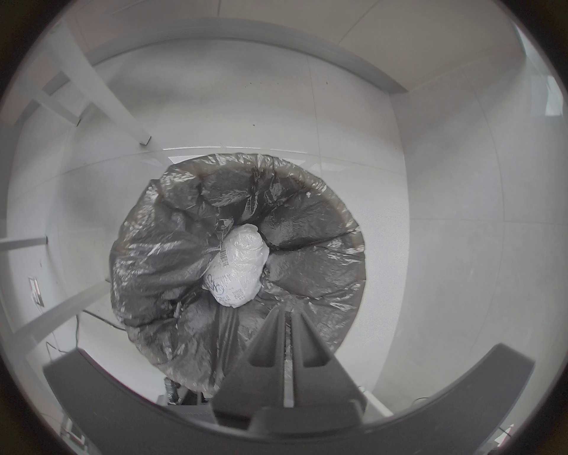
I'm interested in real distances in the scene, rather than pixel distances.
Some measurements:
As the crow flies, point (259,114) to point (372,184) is 42.5 centimeters.
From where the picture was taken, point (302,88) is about 38.0 centimeters away.
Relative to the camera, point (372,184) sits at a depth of 47.9 centimeters.
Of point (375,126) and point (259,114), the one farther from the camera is point (375,126).
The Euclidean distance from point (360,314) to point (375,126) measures 72.5 centimeters.
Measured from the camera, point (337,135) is 42.5 centimeters away.
